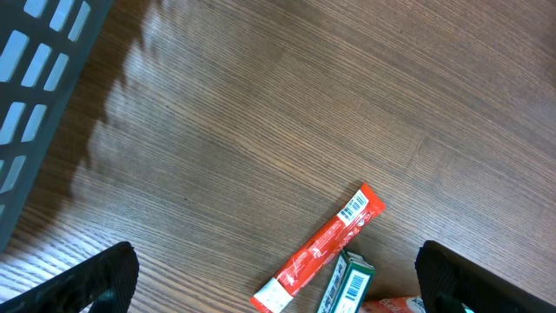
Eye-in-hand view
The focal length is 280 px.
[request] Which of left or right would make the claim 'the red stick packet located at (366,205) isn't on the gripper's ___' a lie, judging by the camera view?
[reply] Right
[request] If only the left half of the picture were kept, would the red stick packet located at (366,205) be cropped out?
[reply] Yes
